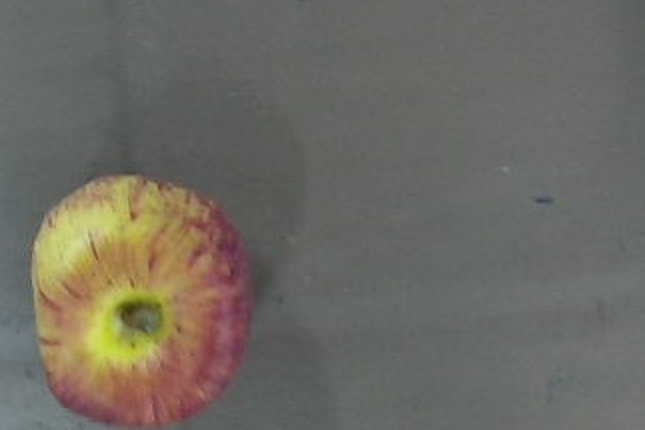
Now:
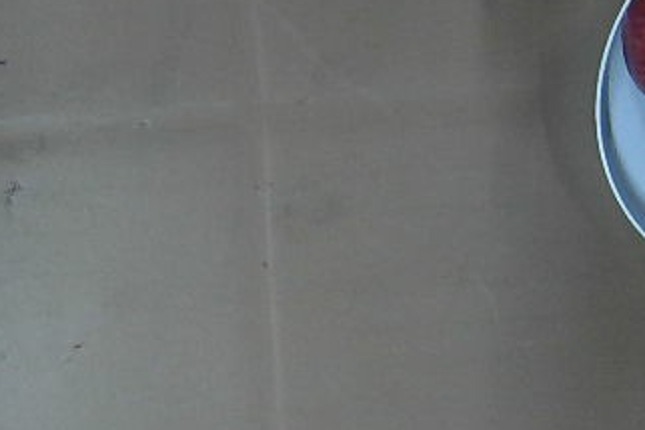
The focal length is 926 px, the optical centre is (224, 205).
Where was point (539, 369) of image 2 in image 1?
out of view
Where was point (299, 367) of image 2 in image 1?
out of view
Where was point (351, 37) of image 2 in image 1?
out of view
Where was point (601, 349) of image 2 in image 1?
out of view
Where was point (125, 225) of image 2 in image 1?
out of view
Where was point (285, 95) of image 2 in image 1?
out of view
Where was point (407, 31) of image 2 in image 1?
out of view
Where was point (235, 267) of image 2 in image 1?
out of view
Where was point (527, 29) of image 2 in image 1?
out of view
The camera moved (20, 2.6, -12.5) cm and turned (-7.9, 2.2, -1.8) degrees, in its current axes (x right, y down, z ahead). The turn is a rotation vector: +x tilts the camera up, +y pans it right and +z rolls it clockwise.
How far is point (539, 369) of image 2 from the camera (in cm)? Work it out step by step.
Match in image 1: out of view, so can't triangulate
Depth ≈ 46.1 cm
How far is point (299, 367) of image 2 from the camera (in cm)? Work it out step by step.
Match in image 1: out of view, so can't triangulate
Depth ≈ 45.9 cm
